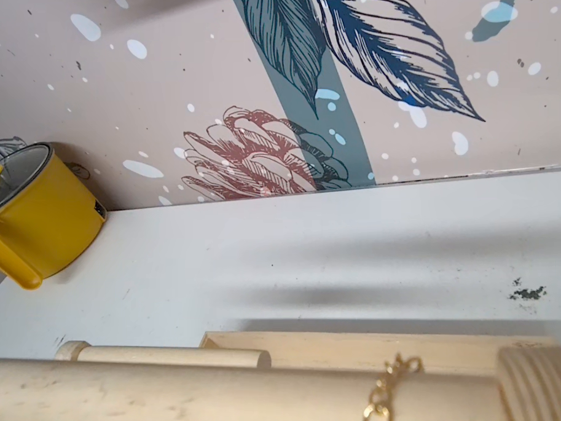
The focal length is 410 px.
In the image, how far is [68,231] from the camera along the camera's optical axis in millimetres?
668

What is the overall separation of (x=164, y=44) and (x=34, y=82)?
0.782 feet

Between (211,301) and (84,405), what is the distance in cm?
38.9

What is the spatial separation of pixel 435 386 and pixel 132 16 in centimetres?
53.2

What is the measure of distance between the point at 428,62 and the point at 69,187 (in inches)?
21.17

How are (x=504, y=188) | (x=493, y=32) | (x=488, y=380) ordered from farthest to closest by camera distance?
(x=504, y=188) → (x=493, y=32) → (x=488, y=380)

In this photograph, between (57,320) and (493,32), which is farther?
(57,320)

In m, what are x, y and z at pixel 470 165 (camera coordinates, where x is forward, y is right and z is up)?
(0.451, 0.222, 0.050)

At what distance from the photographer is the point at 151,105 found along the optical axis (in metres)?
0.595

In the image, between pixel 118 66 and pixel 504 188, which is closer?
pixel 504 188

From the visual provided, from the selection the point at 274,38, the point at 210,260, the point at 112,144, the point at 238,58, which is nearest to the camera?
the point at 274,38

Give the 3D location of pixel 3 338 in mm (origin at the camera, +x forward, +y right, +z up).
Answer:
(629, -359, -163)

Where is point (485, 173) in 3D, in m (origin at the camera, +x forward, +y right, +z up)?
(0.446, 0.239, 0.040)

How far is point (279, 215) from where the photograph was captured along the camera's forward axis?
0.538m

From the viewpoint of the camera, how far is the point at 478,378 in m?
0.069

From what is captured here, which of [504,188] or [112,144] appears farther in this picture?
[112,144]

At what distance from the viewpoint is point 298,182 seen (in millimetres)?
582

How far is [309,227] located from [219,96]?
7.40 inches

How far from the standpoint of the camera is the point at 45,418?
11.3 centimetres

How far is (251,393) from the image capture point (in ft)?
0.282

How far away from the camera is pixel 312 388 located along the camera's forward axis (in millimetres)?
81

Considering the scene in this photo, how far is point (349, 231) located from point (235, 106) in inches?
8.23

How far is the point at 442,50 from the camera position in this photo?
390 mm
